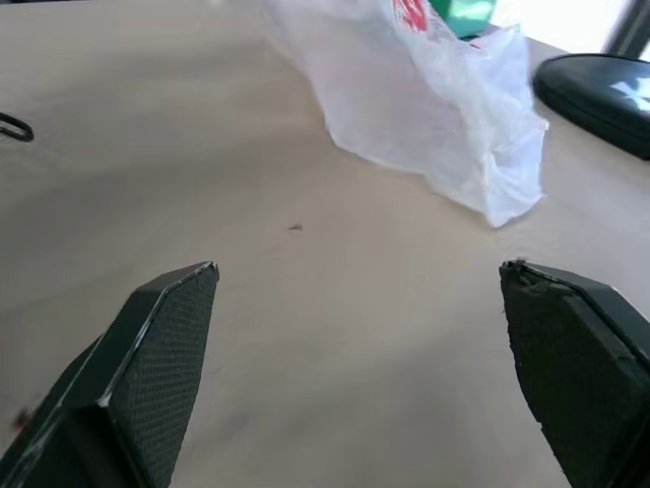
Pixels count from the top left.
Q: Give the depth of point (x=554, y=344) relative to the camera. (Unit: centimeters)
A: 7.6 cm, roughly.
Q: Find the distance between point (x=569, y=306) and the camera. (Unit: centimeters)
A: It's about 7.2 cm away.
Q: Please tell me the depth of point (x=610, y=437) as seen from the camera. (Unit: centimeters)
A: Somewhere near 6.2 cm.
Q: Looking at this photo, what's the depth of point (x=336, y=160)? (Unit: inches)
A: The camera is 11.9 in from point (x=336, y=160).
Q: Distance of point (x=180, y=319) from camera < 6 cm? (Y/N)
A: N.
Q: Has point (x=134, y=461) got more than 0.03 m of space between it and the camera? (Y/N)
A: Y.
